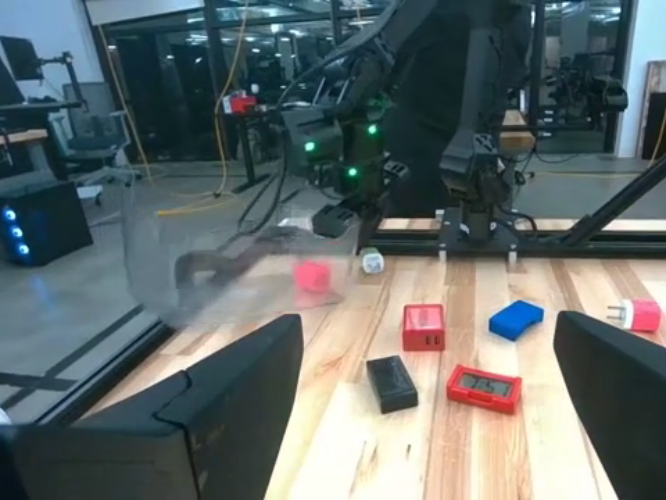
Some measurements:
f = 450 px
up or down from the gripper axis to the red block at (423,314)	down
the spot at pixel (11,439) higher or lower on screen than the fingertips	lower
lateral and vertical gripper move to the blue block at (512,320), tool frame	right 12 centimeters; down 19 centimeters
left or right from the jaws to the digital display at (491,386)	right
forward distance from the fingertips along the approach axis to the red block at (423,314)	36 centimeters
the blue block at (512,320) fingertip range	43 centimeters
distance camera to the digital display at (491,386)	41 centimeters
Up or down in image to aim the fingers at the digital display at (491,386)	down
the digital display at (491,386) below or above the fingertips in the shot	below
